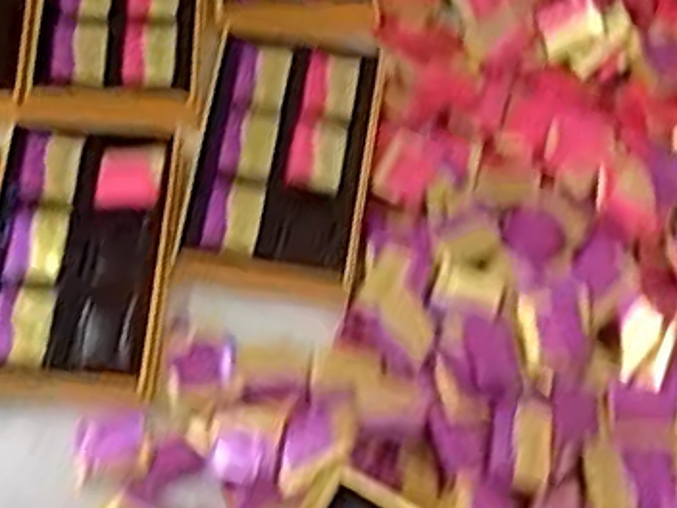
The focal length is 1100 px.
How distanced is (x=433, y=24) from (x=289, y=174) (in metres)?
0.16

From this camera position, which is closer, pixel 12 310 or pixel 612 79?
pixel 12 310

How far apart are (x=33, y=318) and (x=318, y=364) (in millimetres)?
162

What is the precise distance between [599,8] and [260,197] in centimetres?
27.1

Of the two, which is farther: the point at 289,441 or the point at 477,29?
the point at 477,29

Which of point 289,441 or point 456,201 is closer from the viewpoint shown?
point 289,441

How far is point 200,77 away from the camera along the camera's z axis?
2.285 ft

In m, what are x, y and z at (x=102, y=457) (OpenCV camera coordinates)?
(-0.130, 0.112, 0.608)

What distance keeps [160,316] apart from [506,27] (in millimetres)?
309

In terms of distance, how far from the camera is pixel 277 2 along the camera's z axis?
2.324 ft

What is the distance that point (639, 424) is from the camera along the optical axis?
59.6cm

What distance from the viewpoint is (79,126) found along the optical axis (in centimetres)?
67.3

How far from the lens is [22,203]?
2.120ft

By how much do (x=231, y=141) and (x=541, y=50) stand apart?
0.734 ft

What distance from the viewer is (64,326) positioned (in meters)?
0.60

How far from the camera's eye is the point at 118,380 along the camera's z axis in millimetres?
609

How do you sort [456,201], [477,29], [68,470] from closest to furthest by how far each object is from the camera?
[68,470], [456,201], [477,29]

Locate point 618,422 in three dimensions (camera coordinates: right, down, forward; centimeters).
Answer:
(15.3, 9.2, 60.0)

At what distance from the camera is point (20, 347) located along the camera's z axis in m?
0.61

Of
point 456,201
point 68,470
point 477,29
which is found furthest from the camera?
point 477,29

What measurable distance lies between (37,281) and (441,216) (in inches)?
9.45

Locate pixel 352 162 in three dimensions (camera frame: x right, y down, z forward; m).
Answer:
(0.009, -0.057, 0.683)

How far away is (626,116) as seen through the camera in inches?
27.41
